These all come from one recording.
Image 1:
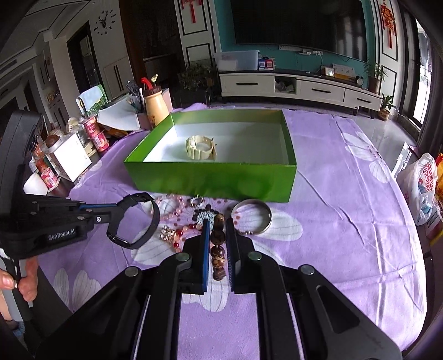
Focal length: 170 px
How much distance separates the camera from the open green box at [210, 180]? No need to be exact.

0.25 m.

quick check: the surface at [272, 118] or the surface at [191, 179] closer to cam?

The surface at [191, 179].

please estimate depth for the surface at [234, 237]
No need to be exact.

0.10 m.

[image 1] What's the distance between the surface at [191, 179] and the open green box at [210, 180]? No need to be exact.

0.03 m.

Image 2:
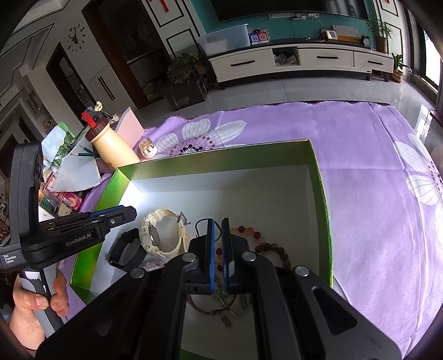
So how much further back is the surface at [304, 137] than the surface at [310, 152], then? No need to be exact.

0.11 m.

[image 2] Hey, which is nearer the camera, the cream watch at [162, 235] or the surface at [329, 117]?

The cream watch at [162, 235].

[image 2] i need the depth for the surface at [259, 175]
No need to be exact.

0.20 m.

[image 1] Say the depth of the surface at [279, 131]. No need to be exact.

0.37 m.

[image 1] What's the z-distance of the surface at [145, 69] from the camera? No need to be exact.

2.19 m.

